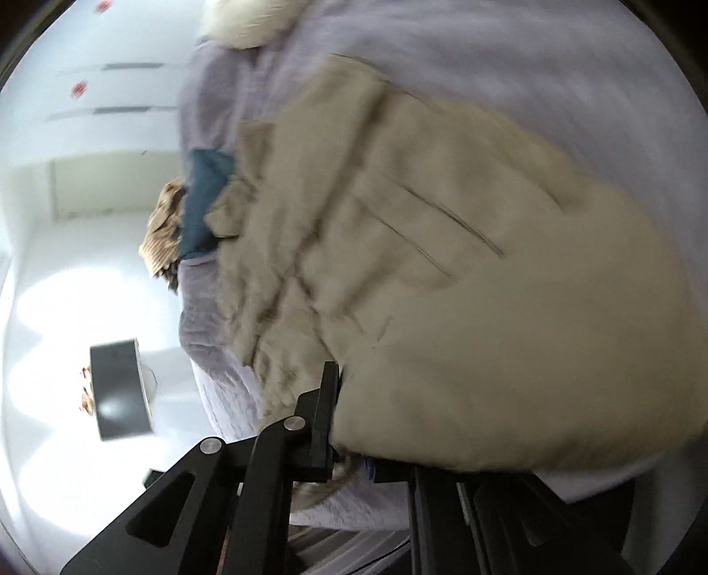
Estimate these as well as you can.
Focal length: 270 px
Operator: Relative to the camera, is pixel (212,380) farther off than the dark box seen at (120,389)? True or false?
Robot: False
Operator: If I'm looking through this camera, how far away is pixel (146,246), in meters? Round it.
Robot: It's roughly 1.09 m from the lens.
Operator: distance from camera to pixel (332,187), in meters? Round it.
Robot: It's about 0.26 m away.
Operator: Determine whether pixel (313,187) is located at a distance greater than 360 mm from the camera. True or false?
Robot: False
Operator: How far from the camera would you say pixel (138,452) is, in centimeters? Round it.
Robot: Somewhere near 116 cm.
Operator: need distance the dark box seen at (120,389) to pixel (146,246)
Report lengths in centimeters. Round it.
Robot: About 102 cm.
